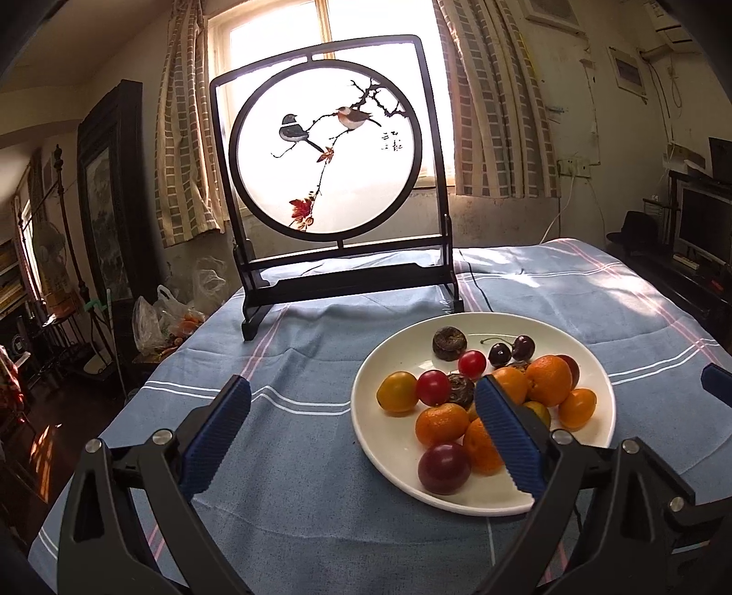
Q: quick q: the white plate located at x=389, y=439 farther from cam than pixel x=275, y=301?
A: no
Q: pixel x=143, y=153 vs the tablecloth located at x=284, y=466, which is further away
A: Farther: pixel x=143, y=153
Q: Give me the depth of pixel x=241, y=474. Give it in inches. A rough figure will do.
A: Somewhere near 8 in.
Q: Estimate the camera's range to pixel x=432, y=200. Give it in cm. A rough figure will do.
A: The camera is 105 cm from pixel x=432, y=200.
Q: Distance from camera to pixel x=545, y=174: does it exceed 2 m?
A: no
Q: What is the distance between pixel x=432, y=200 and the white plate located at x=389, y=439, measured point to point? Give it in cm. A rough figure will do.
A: Somewhere around 101 cm.
